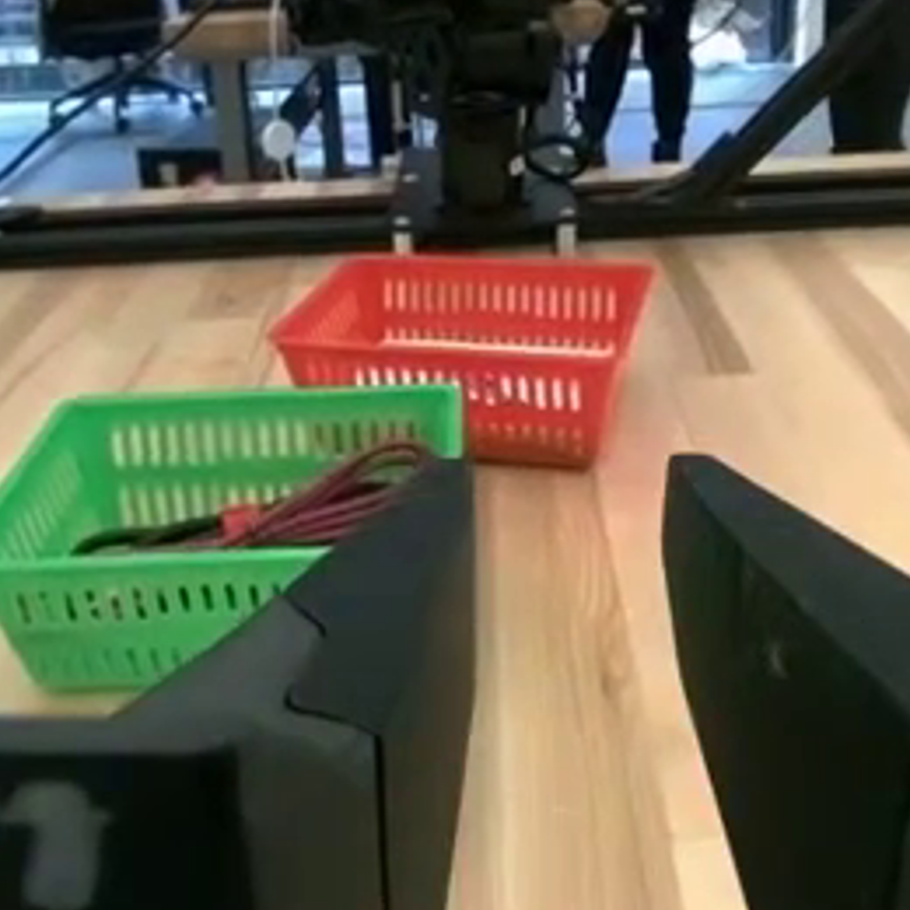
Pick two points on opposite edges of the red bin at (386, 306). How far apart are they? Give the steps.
Physical size ≈ 15.1 cm
Opposite edges: (280, 351), (620, 366)
Apparent size = √((620 − 280)² + (366 − 351)²) = 340 px
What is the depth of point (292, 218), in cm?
80.3
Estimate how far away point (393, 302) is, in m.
0.598
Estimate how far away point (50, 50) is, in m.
3.410
